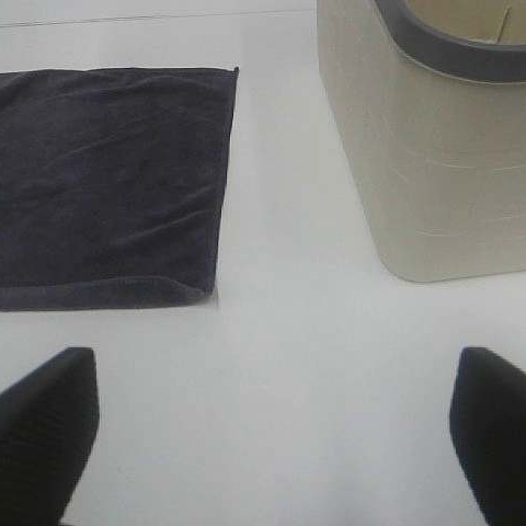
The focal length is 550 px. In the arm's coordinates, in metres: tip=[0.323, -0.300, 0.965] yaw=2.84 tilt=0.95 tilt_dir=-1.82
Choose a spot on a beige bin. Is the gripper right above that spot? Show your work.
Beige bin: pixel (480, 109)
Spot straight below the gripper: below the image
Error right in the image ≈ 0.100 m
Error up in the image ≈ 0.169 m
Image right, in the arm's axes = (cos(yaw), sin(yaw)) = (cos(2.84), sin(2.84)) = (-0.955, 0.297)
Image up, in the arm's axes = (-sin(yaw), cos(yaw)) = (-0.297, -0.955)
Move = error right × image right + error up × image up = 0.100 × (-0.955, 0.297) + 0.169 × (-0.297, -0.955) = (-0.146, -0.132) m
Goal = tip + move = (0.323, -0.300) + (-0.146, -0.132) = (0.177, -0.432) m
Distance to move = √((-0.146)² + (-0.132)²) = 0.197 m
Lined up (within 0.02 m)? 0.197 ≥ 0.02, so no
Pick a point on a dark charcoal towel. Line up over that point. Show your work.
Dark charcoal towel: pixel (73, 183)
Spot straight below the gripper: below the image
Error right in the image ≈ -0.195 m
Error up in the image ≈ 0.289 m
Image right, in the arm's axes = (cos(yaw), sin(yaw)) = (cos(2.84), sin(2.84)) = (-0.955, 0.297)
Image up, in the arm's axes = (-sin(yaw), cos(yaw)) = (-0.297, -0.955)
Move = error right × image right + error up × image up = -0.195 × (-0.955, 0.297) + 0.289 × (-0.297, -0.955) = (0.100, -0.334) m
Goal = tip + move = (0.323, -0.300) + (0.100, -0.334) = (0.423, -0.634) m
Distance to move = √(0.100² + (-0.334)²) = 0.349 m
Lined up already (within 0.02 m)? 0.349 ≥ 0.02, so no
